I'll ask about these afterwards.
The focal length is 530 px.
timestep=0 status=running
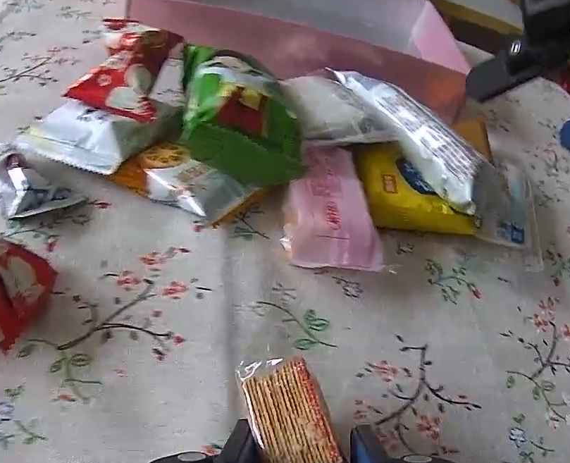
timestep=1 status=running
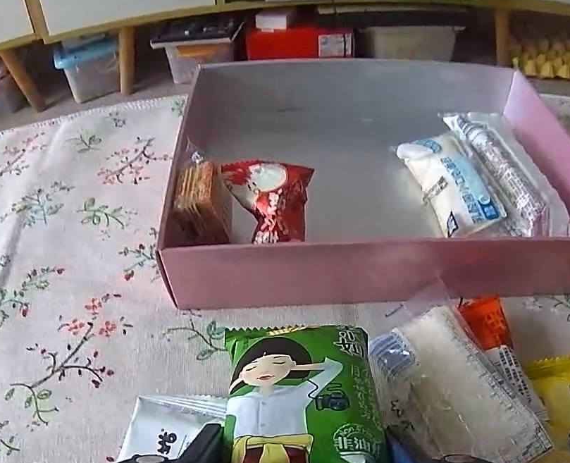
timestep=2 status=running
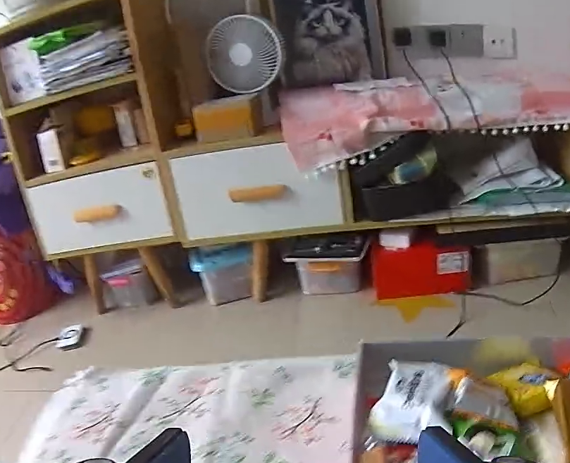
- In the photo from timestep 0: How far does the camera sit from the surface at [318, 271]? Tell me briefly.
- Maybe 0.231 metres.
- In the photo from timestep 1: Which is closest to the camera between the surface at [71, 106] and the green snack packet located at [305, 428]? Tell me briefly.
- The green snack packet located at [305, 428], it seems.
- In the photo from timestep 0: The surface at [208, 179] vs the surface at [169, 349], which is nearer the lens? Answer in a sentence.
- The surface at [169, 349] is closer to the camera.
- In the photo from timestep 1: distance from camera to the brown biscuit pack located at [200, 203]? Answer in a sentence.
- The depth is 0.263 metres.
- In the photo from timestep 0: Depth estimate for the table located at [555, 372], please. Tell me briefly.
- 0.218 metres from the camera.
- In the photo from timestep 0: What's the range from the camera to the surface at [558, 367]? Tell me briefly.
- Close to 0.221 metres.
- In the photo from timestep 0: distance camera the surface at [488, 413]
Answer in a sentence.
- I'd say 0.192 metres.
